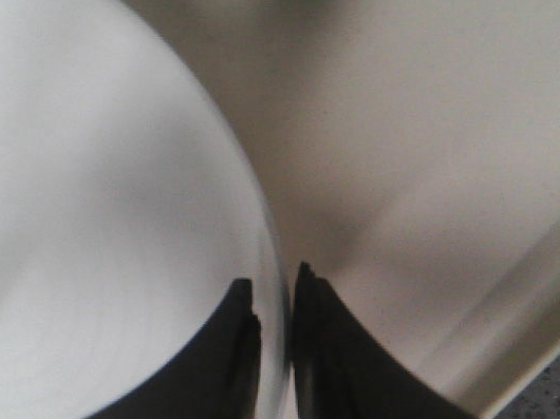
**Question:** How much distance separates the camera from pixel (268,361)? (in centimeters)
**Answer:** Depth: 14.4 cm.

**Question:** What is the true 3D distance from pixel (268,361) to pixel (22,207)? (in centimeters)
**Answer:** Around 8.3 cm.

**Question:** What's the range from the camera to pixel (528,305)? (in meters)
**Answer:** Around 0.145 m.

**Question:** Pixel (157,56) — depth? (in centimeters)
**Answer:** Somewhere near 13.5 cm.

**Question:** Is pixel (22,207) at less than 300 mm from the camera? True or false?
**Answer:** True

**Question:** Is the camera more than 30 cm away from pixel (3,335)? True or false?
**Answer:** False

